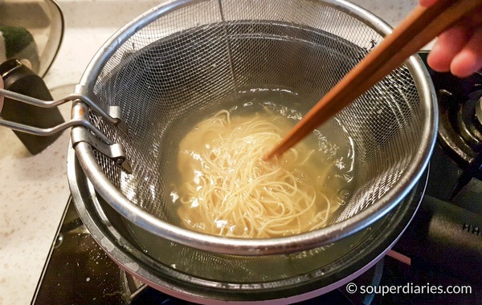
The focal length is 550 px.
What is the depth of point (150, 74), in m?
0.339
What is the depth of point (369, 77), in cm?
25.0
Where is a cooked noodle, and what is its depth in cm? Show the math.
Location: (249, 180)
Edge pixels: (178, 158), (337, 206)
Size in pixels = √((337 − 178)² + (206 − 158)²) = 166 px
Physical size ≈ 10.0 cm
Distance from the camera = focal length × physical size ÷ size in pixels = 550 × 10.0 ÷ 166 = 33.1 cm
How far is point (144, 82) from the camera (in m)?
0.337
